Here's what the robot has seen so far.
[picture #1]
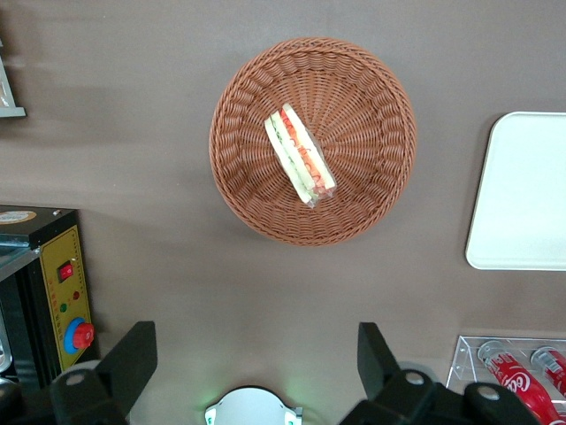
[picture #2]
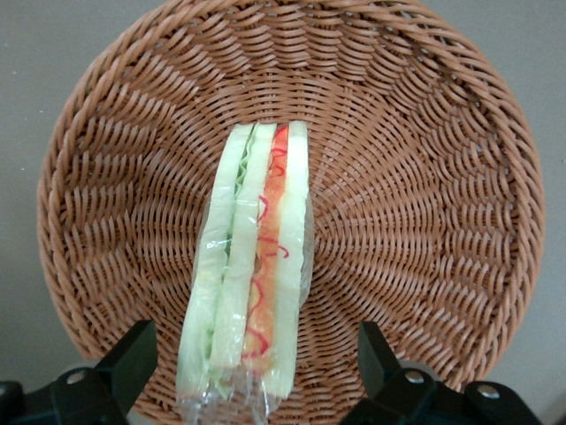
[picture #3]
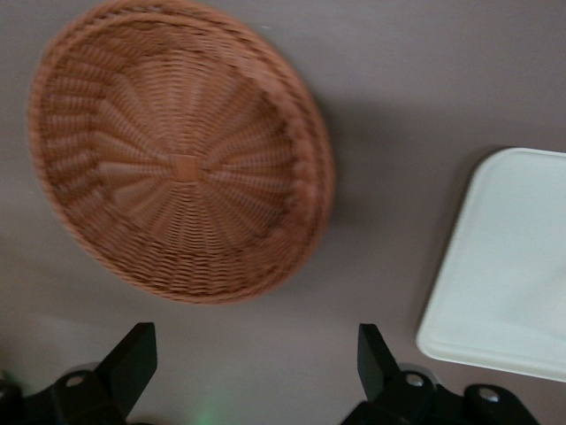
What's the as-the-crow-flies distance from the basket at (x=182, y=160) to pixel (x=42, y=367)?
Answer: 47.9 cm
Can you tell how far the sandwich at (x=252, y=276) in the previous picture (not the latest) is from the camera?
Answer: 15.3 cm
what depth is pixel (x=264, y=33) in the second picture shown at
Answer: 19.6 cm
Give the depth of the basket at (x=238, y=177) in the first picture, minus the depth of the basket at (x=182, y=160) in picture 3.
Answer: 17.8 cm
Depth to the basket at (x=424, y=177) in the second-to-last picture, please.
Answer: 23.3 cm
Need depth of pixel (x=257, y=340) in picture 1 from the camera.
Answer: 66.1 cm
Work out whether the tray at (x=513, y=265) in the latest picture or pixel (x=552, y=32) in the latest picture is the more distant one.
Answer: The tray at (x=513, y=265) in the latest picture
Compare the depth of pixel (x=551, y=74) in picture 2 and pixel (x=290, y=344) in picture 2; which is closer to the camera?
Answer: Pixel (x=290, y=344) in picture 2
